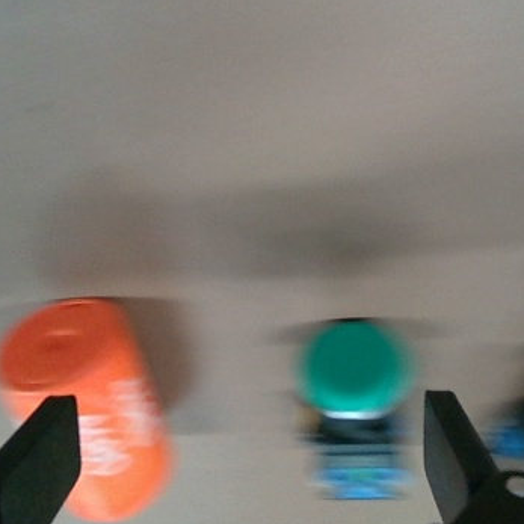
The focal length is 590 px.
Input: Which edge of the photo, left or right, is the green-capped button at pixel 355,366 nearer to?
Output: Right
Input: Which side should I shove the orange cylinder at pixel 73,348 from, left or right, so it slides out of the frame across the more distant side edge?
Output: Left
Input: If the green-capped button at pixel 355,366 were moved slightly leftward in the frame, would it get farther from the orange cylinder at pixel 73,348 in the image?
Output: No
